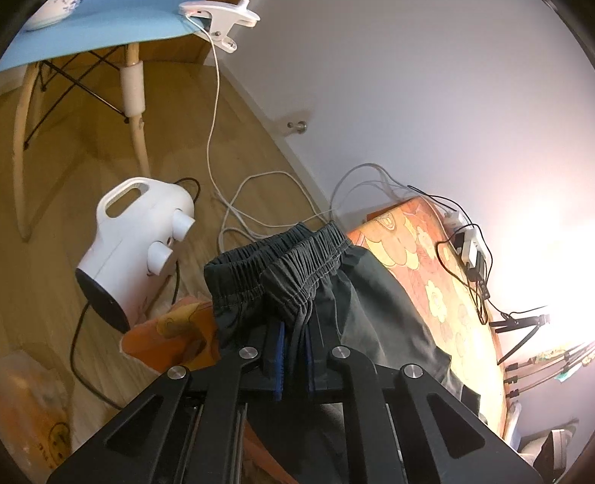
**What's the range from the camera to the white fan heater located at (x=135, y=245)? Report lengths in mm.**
211

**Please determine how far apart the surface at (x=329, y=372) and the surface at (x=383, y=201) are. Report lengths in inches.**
26.5

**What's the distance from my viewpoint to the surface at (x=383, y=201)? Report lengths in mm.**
673

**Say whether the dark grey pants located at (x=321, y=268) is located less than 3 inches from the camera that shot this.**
no

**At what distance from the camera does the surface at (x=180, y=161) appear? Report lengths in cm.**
57.6

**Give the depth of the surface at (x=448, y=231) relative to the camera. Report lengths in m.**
0.491

